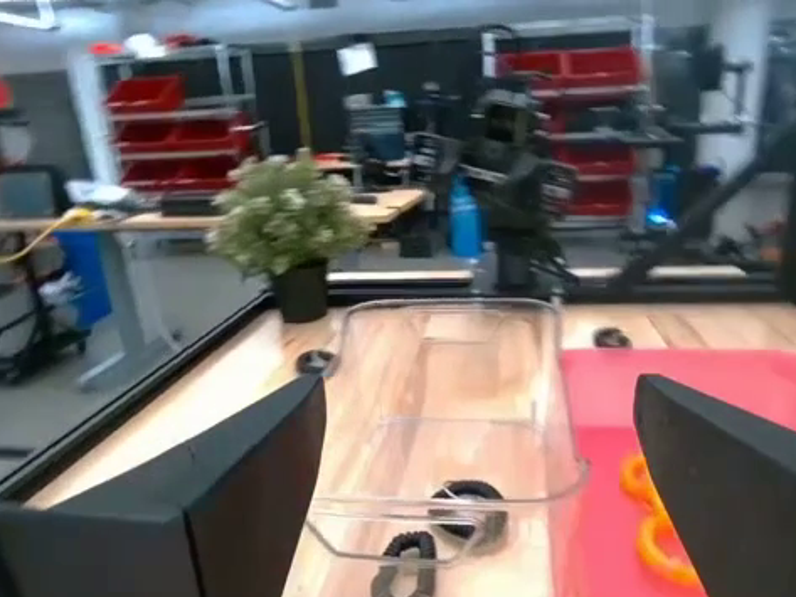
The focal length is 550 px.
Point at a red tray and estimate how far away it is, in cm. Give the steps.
Pixel: (140, 95)
Opposite edges: (108, 96), (182, 93)
Span in pixels = √((182 − 108)² + (96 − 93)²) = 74 px
Physical span ≈ 56.7 cm
Depth = focal length × physical span ÷ span in pixels = 550 × 56.7 ÷ 74 = 421.4 cm
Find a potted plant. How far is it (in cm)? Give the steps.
Pixel: (290, 227)
Opposite edges: (245, 277), (342, 178)
Span in pixels = √((342 − 245)² + (277 − 178)²) = 139 px
Physical span ≈ 18.5 cm
Depth = focal length × physical span ÷ span in pixels = 550 × 18.5 ÷ 139 = 73.2 cm
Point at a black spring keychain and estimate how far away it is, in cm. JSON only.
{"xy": [409, 540], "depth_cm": 34.2}
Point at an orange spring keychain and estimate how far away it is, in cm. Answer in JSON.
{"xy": [672, 569], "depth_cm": 30.5}
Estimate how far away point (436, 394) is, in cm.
54.3
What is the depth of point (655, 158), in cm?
381.4
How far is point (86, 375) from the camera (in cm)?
283.6
